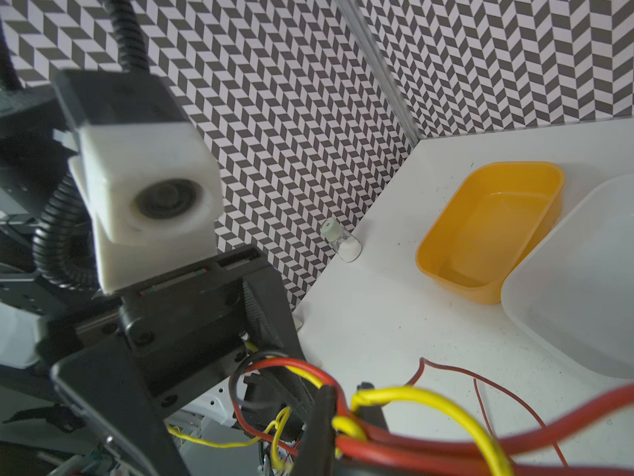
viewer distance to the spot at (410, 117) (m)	0.84
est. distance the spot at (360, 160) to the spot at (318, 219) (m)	0.22
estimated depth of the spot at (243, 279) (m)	0.13
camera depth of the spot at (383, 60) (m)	0.75
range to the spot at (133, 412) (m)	0.10
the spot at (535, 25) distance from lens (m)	0.45
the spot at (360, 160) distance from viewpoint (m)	0.83
